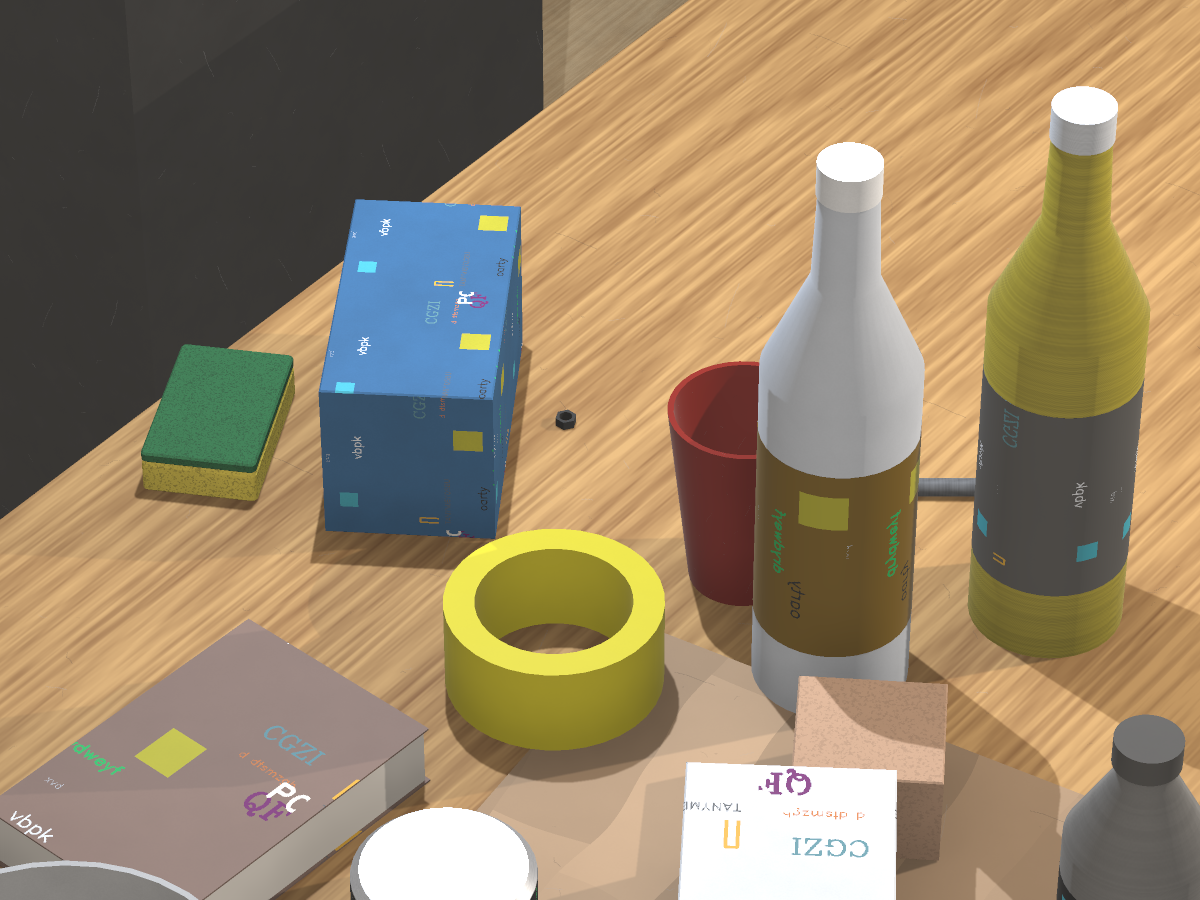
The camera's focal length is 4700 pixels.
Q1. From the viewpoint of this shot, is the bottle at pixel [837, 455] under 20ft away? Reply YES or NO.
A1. YES

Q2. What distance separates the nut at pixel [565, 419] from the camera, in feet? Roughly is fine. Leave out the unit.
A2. 8

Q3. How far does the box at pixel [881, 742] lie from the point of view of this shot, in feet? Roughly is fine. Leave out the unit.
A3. 7

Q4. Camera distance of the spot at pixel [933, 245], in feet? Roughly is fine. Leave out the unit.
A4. 8

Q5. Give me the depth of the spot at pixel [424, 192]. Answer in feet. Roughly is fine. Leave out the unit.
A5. 12

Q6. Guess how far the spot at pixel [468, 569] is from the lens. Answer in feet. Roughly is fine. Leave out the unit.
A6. 7

